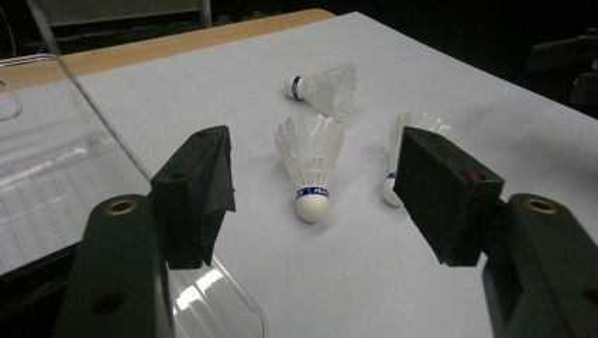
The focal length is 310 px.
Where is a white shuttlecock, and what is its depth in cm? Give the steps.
Location: (310, 135)
Edge pixels: (309, 117), (309, 221)
Apparent span = 221 - 117 = 104 px
True span ~ 8.1 cm
Distance from the camera = focal length * true span / apparent span = 310 * 8.1 / 104 = 24.1 cm
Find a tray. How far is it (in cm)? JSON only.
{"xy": [69, 166], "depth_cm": 24.8}
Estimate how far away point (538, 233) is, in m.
0.063
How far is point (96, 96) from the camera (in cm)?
31.9
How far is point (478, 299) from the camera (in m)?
0.214
